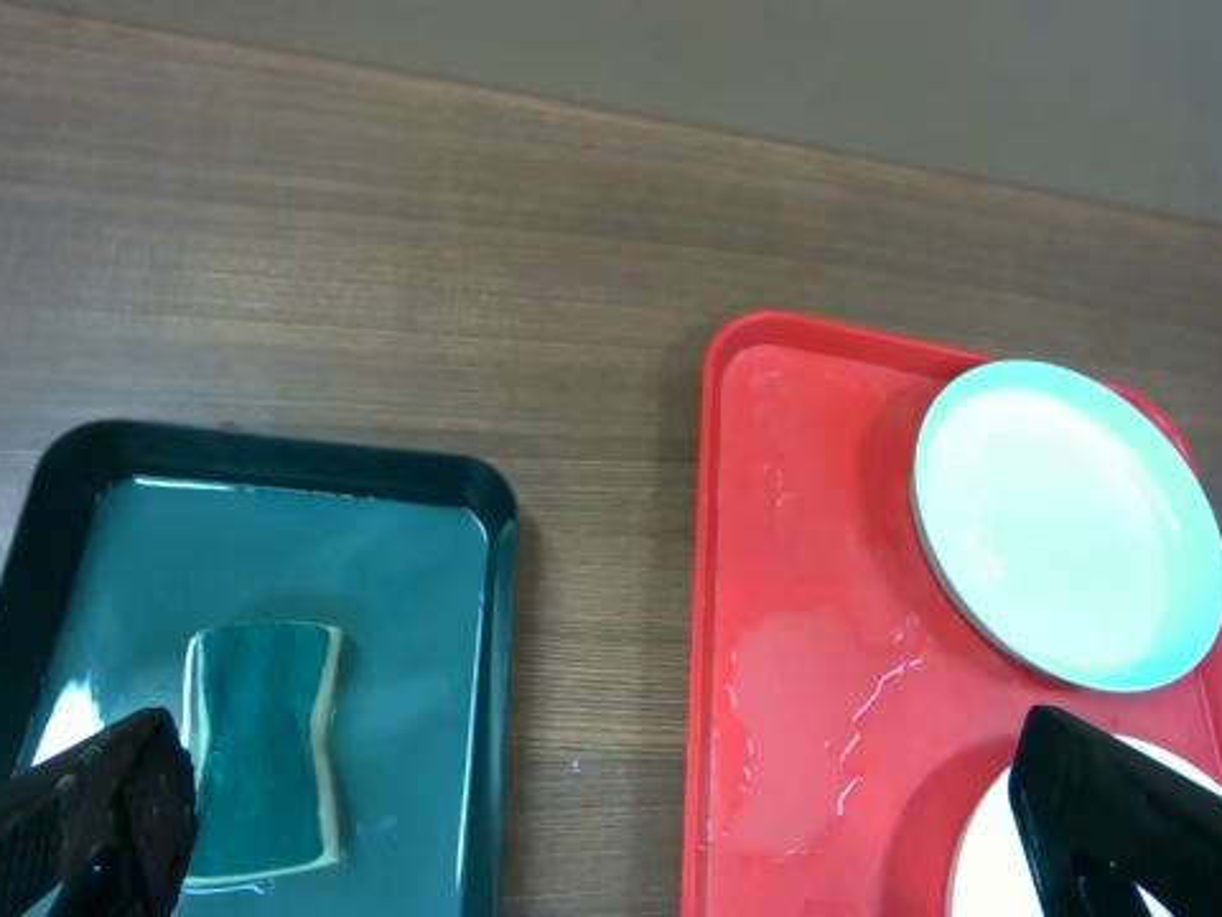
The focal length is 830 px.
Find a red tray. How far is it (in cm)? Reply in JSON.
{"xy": [859, 699], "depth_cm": 38.5}
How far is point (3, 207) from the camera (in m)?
0.396
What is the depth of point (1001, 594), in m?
0.422
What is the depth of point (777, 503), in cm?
41.8
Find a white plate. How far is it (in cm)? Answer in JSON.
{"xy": [1067, 526], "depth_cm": 44.9}
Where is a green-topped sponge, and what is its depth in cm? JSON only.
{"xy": [258, 678], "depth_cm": 30.7}
